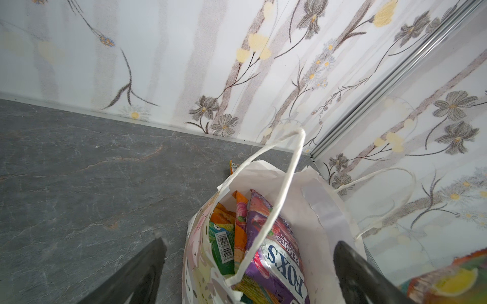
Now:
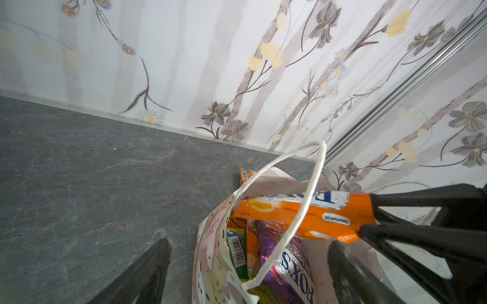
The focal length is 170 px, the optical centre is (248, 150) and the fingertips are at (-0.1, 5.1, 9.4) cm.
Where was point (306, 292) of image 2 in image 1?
[294, 283]
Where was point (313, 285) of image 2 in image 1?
[302, 275]
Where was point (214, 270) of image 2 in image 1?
[199, 267]
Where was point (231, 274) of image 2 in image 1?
[215, 270]
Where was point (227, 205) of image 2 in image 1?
[215, 200]
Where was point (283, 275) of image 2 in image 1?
[270, 268]
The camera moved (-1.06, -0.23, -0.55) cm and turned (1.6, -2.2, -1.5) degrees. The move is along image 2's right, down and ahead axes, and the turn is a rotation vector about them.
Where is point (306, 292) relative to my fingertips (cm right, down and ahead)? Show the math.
In image 1: (294, 283)
Lens distortion: small
Corrected for the turn = (294, 283) rotated by (-1.6, 2.2, 1.5) degrees = (299, 294)
Parallax in x = 299 − 306 = -7 px, too small to triangulate
Estimated depth ≈ 23.1 cm
Right of the camera ≈ 7.8 cm
Down from the camera ≈ 18.1 cm
From the fingertips = (right, down, depth) − fingertips = (7.8, 18.1, 23.1) − (-0.1, 5.1, 9.4) = (7.9, 13.0, 13.7) cm
Would closing now pinch that exact spot? no
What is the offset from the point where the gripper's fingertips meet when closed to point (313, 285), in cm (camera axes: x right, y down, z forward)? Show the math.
In image 1: (302, 275)
Lens distortion: small
Corrected for the turn = (302, 275) rotated by (-1.6, 2.2, 1.5) degrees = (307, 286)
Parallax in x = 307 − 313 = -6 px, too small to triangulate
Estimated depth ≈ 24.7 cm
Right of the camera ≈ 9.3 cm
Down from the camera ≈ 18.4 cm
From the fingertips = (right, down, depth) − fingertips = (9.3, 18.4, 24.7) − (-0.1, 5.1, 9.4) = (9.4, 13.3, 15.3) cm
Would closing now pinch that exact spot? no
